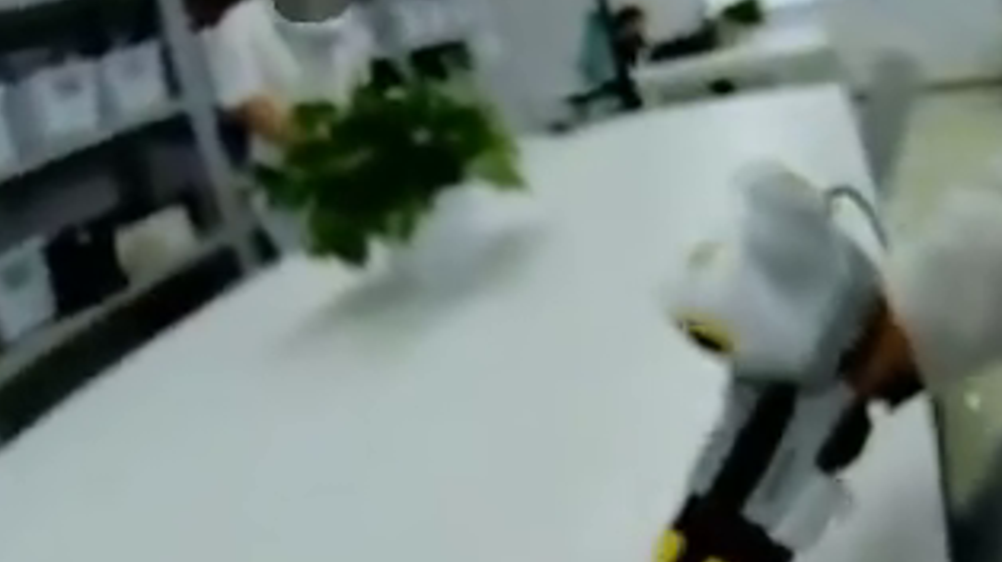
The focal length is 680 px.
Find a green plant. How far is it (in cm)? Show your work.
Pixel: (362, 170)
Opposite edges: (284, 208), (487, 108)
Size in pixels = sqrt((487 - 284)^2 + (208 - 108)^2) = 226 px
Physical size ≈ 30.3 cm
Depth = focal length * physical size / size in pixels = 680 * 30.3 / 226 = 91.2 cm
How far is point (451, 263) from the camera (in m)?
1.01
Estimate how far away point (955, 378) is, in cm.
27.4
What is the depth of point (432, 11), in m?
4.01
